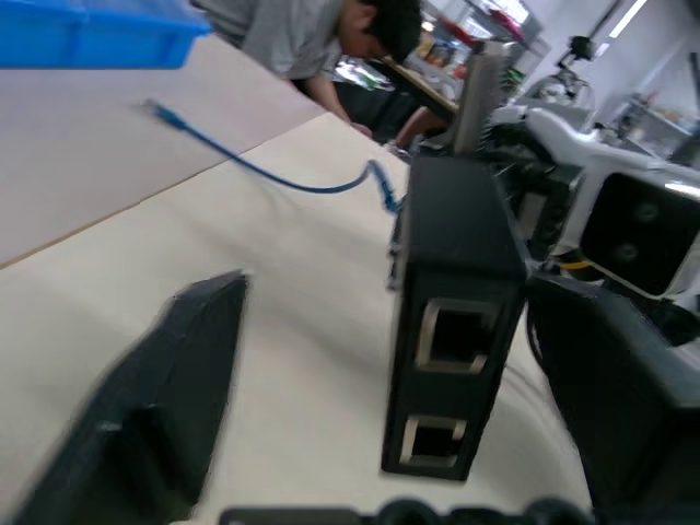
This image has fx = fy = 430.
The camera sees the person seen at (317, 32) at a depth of 113 centimetres.
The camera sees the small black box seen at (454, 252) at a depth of 9 centimetres.
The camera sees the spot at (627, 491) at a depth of 7 centimetres.
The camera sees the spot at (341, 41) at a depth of 118 centimetres.
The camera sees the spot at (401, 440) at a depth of 10 centimetres.
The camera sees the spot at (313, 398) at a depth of 25 centimetres.
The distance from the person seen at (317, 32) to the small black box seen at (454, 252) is 121 centimetres.
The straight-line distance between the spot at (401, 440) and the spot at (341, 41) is 127 centimetres.
